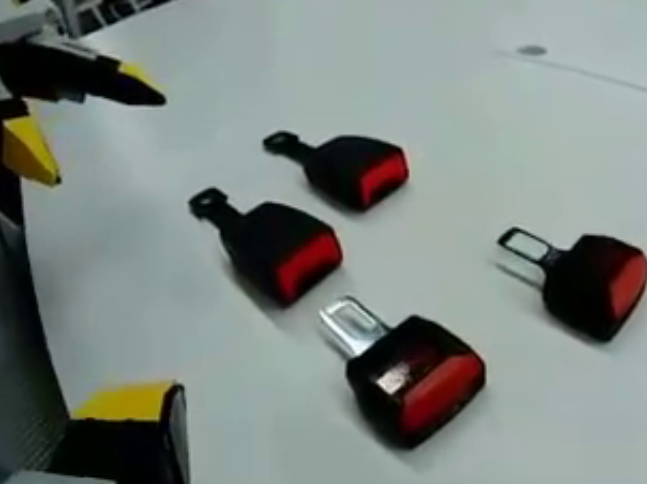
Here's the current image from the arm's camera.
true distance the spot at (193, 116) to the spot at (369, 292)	0.394 metres
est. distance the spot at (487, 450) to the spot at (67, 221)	0.425 metres
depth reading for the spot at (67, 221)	0.416 metres
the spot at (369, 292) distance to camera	0.274 metres
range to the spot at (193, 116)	0.557 metres
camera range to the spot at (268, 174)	0.407 metres
